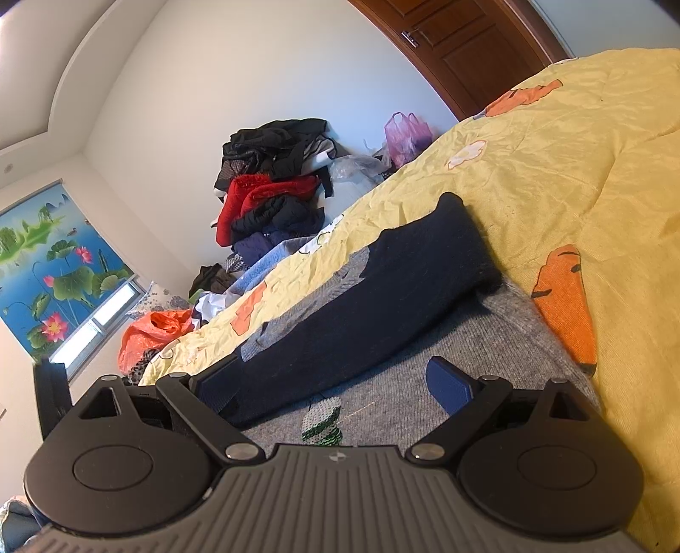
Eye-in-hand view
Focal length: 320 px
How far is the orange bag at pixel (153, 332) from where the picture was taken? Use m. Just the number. 0.94
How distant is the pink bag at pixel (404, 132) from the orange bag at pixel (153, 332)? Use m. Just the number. 1.66
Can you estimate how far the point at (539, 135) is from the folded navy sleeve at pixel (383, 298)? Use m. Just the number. 0.23
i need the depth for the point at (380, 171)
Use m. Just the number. 1.80
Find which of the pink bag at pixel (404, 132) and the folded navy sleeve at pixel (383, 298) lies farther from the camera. pink bag
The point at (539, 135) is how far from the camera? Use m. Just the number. 0.24
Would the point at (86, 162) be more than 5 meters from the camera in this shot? no
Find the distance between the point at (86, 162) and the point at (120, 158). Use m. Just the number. 0.58
